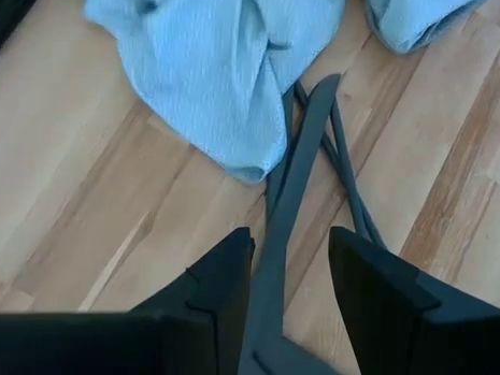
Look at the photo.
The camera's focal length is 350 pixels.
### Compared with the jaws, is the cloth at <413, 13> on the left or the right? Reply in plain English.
The cloth at <413, 13> is positioned to the gripper's right.

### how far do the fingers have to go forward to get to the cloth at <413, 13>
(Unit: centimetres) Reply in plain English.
Projected onto the approach axis, the distance from the fingertips to the cloth at <413, 13> comes to 25.2 cm.

